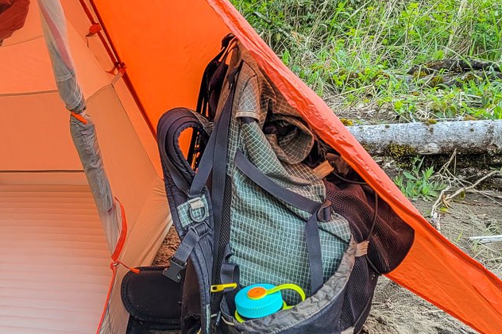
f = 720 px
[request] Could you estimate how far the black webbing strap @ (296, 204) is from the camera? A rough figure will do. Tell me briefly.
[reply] Approximately 1.3 meters.
